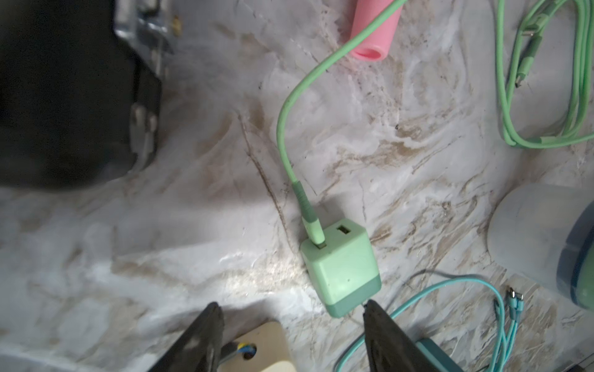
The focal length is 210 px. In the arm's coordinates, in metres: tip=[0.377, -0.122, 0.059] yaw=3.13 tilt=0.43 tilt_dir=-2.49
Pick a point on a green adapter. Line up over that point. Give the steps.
Green adapter: at (340, 267)
Going straight down, the gripper lands at: (269, 260)
Error right in the picture ≈ 0.038 m
Error up in the picture ≈ 0.001 m
Picture right, in the arm's axes = (cos(yaw), sin(yaw)) = (cos(3.13), sin(3.13)) = (-1.000, 0.012)
Picture up, in the arm's axes = (-sin(yaw), cos(yaw)) = (-0.012, -1.000)
Move = error right · picture right + error up · picture up = 0.038 · (-1.000, 0.012) + 0.001 · (-0.012, -1.000) = (-0.038, -0.001) m
New position = tip + move = (0.377, -0.122) + (-0.038, -0.001) = (0.339, -0.123) m
Length of the move = √((-0.038)² + (-0.001)²) = 0.038 m
Lined up to begin with (within 0.02 m)? 0.038 ≥ 0.02, so no
